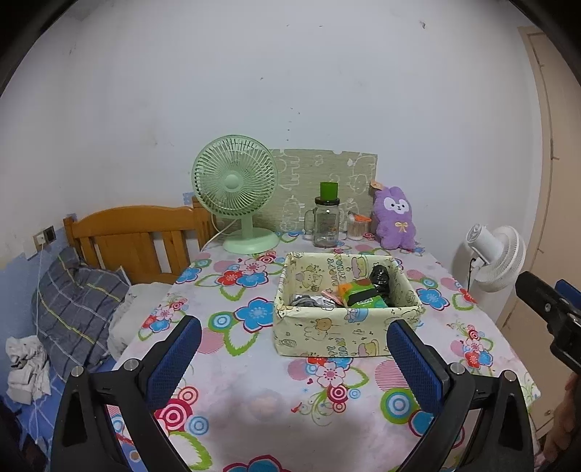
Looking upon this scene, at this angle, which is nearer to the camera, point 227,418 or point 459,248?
point 227,418

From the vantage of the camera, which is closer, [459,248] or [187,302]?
[187,302]

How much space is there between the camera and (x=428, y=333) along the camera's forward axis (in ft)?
1.054

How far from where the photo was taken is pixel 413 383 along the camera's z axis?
73mm

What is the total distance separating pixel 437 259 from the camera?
2.683 ft

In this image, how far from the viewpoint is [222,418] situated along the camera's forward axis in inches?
8.07

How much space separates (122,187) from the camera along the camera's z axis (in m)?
0.696

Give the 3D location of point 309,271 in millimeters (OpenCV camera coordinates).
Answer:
(30, 32, 397)

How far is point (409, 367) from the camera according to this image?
3.11 inches

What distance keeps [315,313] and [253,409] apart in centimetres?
14.6

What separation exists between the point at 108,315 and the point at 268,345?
2.318 feet

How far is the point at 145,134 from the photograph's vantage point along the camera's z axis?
2.008 feet

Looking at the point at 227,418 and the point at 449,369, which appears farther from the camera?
the point at 227,418

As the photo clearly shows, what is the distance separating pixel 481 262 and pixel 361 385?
30.30 inches

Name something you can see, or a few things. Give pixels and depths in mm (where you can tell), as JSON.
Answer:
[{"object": "purple plush", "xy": [395, 220], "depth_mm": 627}, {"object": "glass jar", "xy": [327, 227]}, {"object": "green pack", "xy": [361, 295], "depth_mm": 305}, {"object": "fabric basket", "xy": [349, 338], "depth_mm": 272}]

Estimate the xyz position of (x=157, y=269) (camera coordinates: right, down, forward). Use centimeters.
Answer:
(-58.0, 6.7, 83.4)

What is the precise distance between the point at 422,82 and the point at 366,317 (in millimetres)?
839

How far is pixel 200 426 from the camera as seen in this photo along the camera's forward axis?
18.9cm
